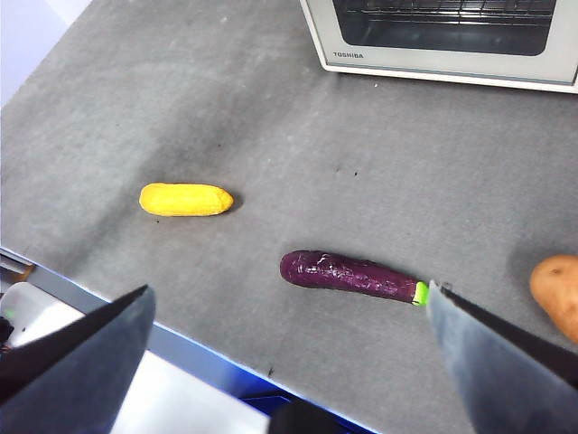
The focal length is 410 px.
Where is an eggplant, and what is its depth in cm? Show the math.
Pixel: (349, 275)
Edges: (352, 291), (357, 259)
Span in the image = √((357 − 352)² + (291 − 259)²) = 32 px
Physical span ≈ 3.3 cm
Distance from the camera = focal length × physical span ÷ span in the image = 410 × 3.3 ÷ 32 = 42.3 cm
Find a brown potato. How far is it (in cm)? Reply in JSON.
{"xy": [557, 296], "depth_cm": 33.0}
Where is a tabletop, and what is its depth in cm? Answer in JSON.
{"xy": [271, 117], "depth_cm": 58.6}
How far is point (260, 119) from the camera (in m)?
0.591
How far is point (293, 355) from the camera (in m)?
0.421
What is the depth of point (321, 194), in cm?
49.9
